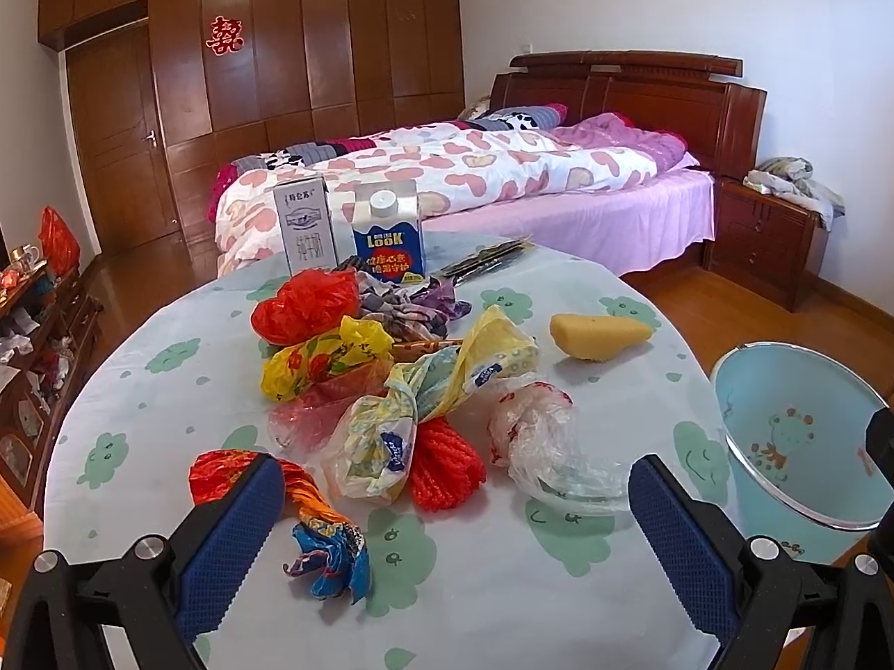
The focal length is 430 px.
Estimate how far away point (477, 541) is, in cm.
19.7
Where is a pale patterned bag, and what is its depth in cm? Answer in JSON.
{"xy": [386, 439], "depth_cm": 22.0}
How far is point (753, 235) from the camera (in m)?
1.54
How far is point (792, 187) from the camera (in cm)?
133.6
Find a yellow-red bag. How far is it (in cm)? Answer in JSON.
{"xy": [317, 366], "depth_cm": 28.2}
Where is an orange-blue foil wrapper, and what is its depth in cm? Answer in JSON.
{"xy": [324, 536], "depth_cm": 18.0}
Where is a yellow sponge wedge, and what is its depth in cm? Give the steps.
Pixel: (598, 335)
Edges: (600, 362), (602, 315)
Apparent size = sqrt((602 - 600)^2 + (362 - 315)^2) = 47 px
Physical size ≈ 3.5 cm
Distance = focal length * physical size / apparent size = 430 * 3.5 / 47 = 32.0 cm
